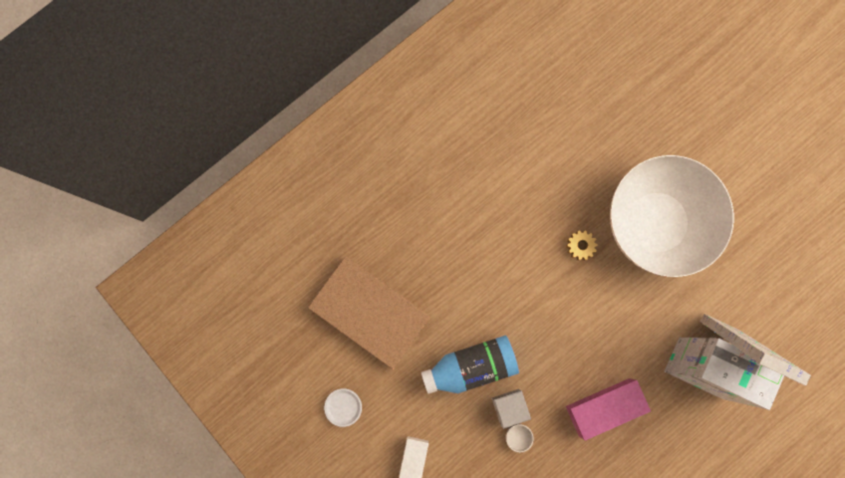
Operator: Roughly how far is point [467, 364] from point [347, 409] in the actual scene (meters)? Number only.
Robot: 0.180
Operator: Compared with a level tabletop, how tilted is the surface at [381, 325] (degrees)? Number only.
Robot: 0
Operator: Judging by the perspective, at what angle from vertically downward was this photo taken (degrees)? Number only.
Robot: 6
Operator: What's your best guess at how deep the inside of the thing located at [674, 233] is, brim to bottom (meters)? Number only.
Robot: 0.066
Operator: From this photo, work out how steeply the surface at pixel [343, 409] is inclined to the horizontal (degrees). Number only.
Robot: 0
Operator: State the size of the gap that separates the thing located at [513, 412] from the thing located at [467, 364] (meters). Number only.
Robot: 0.022
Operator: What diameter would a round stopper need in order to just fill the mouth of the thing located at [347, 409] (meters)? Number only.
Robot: 0.046
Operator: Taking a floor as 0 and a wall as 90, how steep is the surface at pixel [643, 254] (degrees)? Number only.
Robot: 44
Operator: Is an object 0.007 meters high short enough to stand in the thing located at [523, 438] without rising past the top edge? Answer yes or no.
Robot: Yes.
